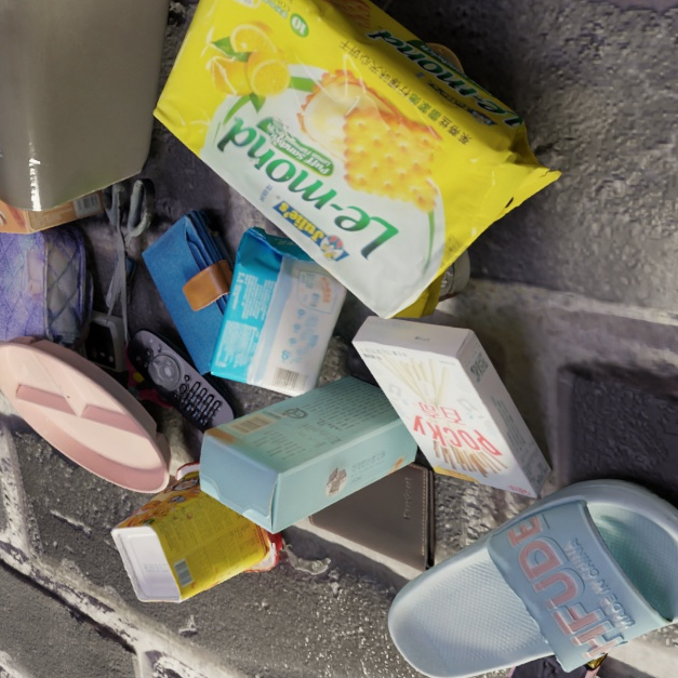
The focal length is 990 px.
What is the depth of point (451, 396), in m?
0.67
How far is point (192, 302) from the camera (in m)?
0.88
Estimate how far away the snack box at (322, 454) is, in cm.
74.3
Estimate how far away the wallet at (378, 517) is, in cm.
83.0
